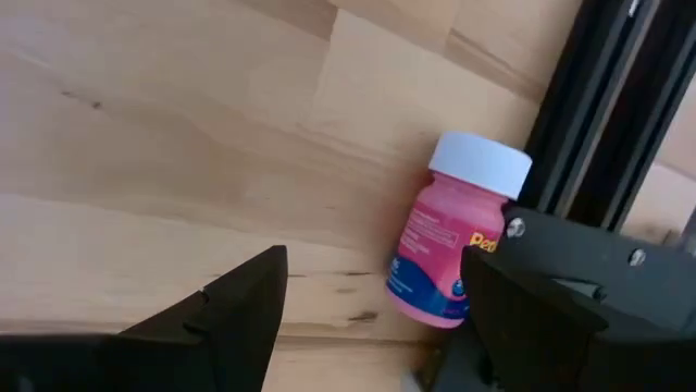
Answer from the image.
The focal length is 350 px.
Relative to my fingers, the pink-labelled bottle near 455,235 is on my right.
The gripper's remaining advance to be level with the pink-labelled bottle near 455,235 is 1.2 inches.
